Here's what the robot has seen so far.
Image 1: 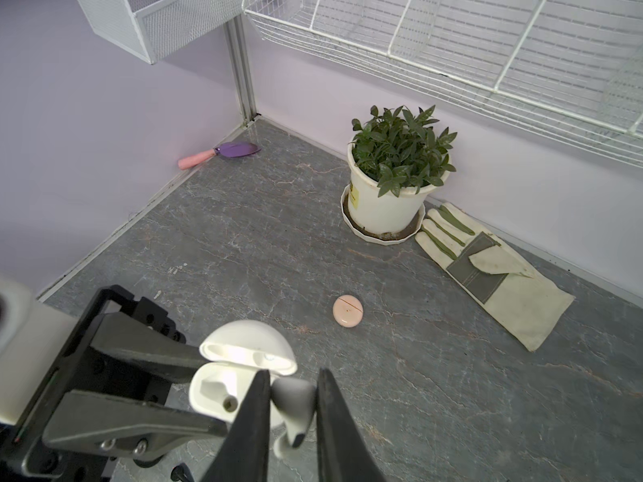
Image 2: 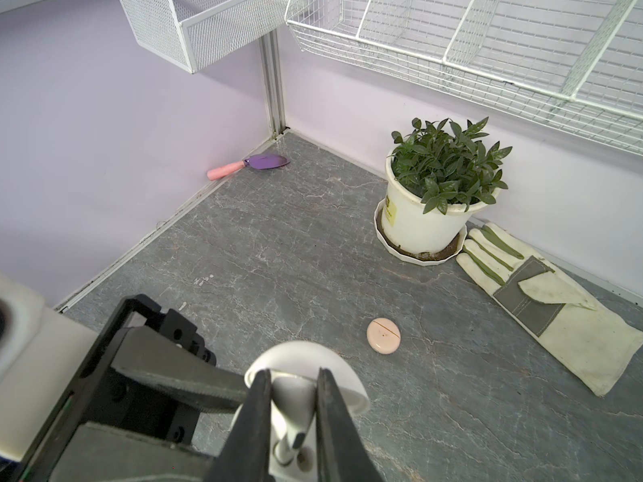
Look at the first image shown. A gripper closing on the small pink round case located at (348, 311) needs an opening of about 0.050 metres.
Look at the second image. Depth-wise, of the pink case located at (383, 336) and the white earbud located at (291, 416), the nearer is the white earbud.
